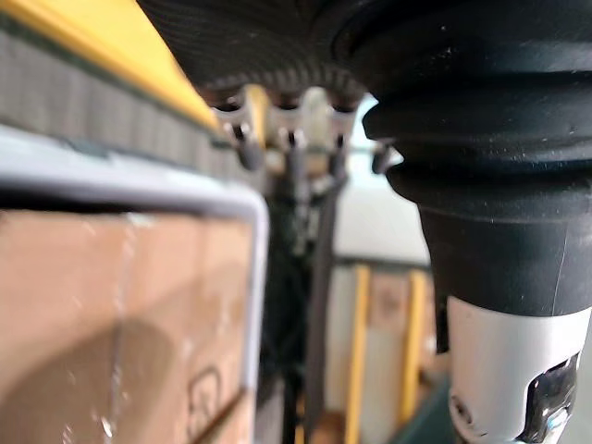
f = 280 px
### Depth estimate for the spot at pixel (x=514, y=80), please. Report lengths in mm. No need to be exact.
47 mm

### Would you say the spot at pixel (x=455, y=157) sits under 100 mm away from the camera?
yes

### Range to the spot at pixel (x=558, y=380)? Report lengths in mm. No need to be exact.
75 mm

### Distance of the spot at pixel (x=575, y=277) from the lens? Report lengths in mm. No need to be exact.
65 mm

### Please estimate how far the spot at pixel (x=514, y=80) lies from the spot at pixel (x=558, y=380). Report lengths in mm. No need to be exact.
78 mm

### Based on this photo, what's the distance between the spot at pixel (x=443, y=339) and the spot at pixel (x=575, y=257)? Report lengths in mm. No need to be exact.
44 mm

